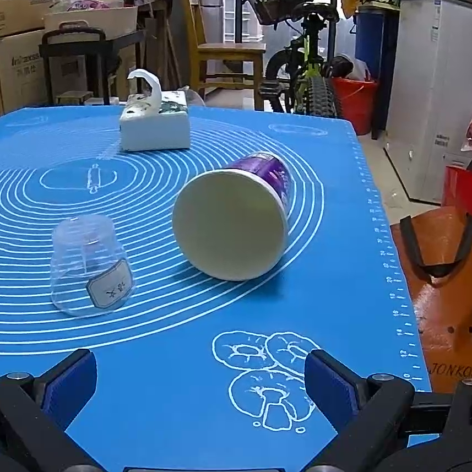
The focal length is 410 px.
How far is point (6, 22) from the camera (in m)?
0.828
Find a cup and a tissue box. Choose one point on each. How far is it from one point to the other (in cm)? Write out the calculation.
Cup: pixel (230, 214), depth ≈ 27.4 cm
Tissue box: pixel (145, 129), depth ≈ 50.5 cm
Difference in the image plane ≈ 16.7 cm
Depth difference = 50.5 - 27.4 = 23.1 cm
Distance = √(difference in the image plane² + depth difference²) = √(16.7² + 23.1²) = 28.5 cm
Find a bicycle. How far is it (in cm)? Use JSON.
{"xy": [276, 7], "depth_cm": 134.2}
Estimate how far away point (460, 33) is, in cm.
100.3
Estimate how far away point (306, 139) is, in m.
0.571
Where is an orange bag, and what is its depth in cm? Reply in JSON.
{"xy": [460, 298], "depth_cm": 57.8}
